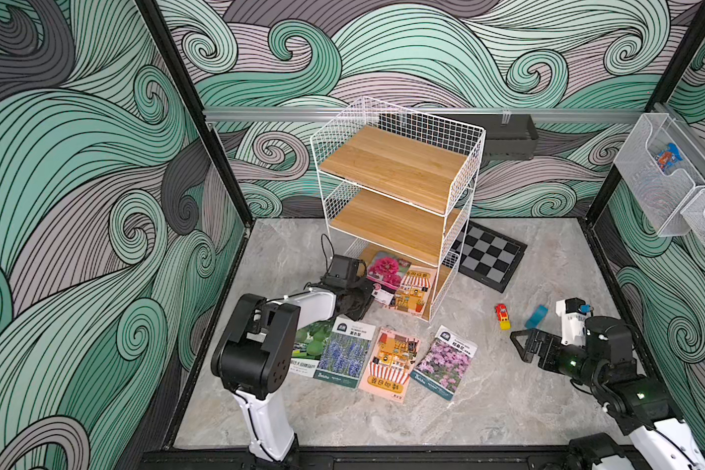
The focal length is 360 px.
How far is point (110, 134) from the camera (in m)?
0.695
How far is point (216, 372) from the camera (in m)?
0.508
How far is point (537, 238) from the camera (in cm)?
118.8
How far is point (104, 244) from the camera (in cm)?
67.9
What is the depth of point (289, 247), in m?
1.169
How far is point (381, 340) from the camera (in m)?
0.945
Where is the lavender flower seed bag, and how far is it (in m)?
(344, 355), 0.925 m
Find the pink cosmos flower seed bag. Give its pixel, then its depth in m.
(444, 365), 0.901 m
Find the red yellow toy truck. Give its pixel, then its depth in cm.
(501, 310), 98.0 cm
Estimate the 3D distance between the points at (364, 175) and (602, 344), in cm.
52.6
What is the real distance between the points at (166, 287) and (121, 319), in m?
0.146
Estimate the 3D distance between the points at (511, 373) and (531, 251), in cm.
41.7
